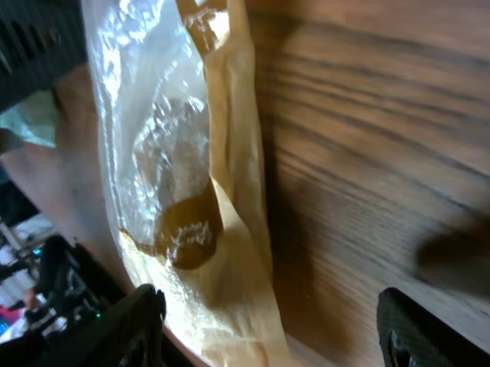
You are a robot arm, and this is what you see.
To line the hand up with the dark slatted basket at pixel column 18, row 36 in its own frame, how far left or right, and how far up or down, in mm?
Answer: Left 97 mm / up 70 mm.
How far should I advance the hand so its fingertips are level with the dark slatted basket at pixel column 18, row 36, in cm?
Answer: Approximately 6.2 cm.
